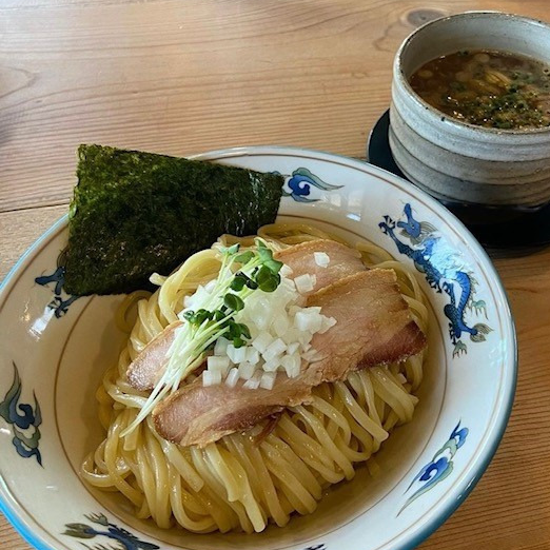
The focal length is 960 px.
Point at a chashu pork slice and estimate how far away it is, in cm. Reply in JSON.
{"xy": [338, 355], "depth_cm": 43.0}
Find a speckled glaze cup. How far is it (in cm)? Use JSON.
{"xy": [492, 149], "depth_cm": 46.3}
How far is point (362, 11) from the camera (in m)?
0.674
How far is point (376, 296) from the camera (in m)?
0.442
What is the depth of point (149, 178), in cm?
46.7
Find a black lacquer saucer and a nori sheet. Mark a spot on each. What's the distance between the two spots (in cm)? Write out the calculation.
Black lacquer saucer: pixel (545, 216), depth ≈ 53.1 cm
Nori sheet: pixel (155, 215), depth ≈ 47.0 cm
Difference in the image plane ≈ 20.3 cm
Depth difference = 53.1 − 47.0 = 6.1 cm
Total distance = √(difference in the image plane² + depth difference²) = √(20.3² + 6.1²) = 21.2 cm
